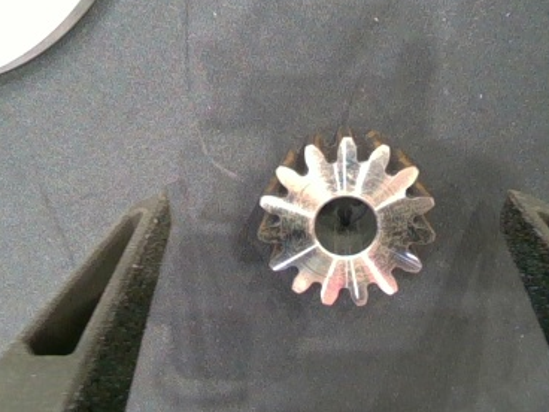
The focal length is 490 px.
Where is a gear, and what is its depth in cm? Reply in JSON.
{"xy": [349, 220], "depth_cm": 12.3}
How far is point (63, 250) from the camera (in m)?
0.150
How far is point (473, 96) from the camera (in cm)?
12.7
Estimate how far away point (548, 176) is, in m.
0.132
